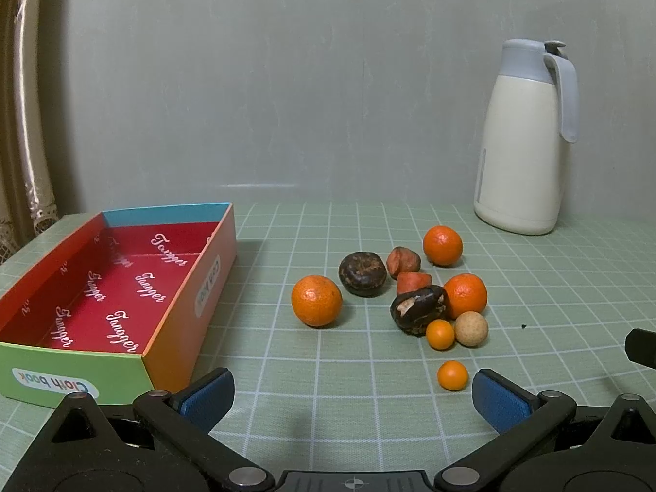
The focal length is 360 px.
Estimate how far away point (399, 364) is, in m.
0.242
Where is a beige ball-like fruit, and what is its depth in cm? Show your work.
Pixel: (470, 329)
Edges: (468, 311), (474, 347)
Size in the image = √((474 - 468)² + (347 - 311)²) = 36 px
True size ≈ 2.6 cm
Depth = focal length · true size / size in the image = 360 · 2.6 / 36 = 26.0 cm
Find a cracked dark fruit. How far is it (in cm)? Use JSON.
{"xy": [418, 311], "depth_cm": 25.0}
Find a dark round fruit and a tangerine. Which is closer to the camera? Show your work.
Dark round fruit: at (362, 273), depth ≈ 30.7 cm
Tangerine: at (316, 301), depth ≈ 25.7 cm
Compare the depths: 25.7 < 30.7
Closer to the camera: tangerine
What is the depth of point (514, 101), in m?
0.379
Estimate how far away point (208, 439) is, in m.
0.072
